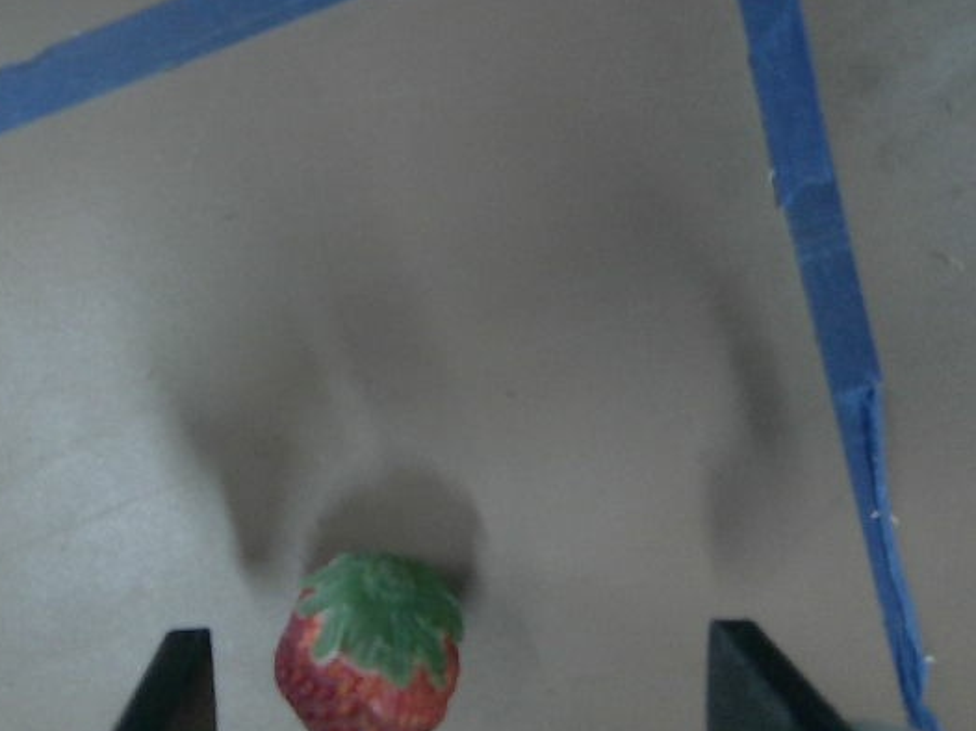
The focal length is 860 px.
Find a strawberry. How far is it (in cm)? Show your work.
Position in the image: (370, 642)
Opposite edges: (278, 644), (457, 660)
Span in the image = √((457 − 278)² + (660 − 644)²) = 180 px
True span ≈ 3.1 cm
Distance from the camera = focal length × true span / span in the image = 860 × 3.1 / 180 = 14.8 cm
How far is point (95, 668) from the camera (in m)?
0.17
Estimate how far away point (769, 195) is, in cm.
15.2
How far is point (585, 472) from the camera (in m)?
0.16
